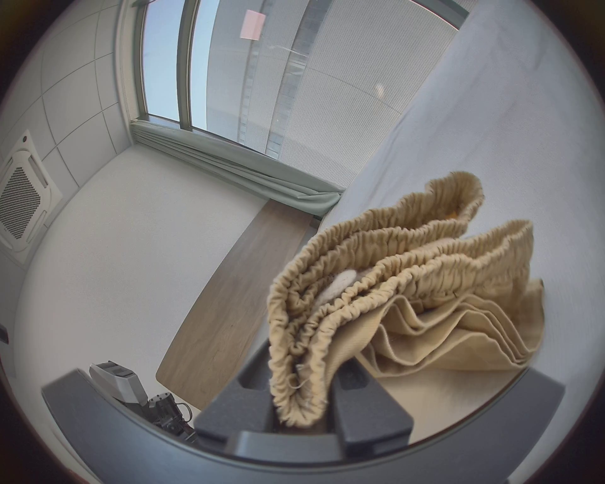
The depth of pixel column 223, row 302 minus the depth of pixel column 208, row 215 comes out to -11.3 in.
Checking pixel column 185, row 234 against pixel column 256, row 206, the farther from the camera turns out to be pixel column 256, row 206.
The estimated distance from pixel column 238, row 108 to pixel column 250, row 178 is 22.5 in.
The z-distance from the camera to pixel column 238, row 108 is 38.2 in.
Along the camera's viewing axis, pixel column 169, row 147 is 46.3 in out.
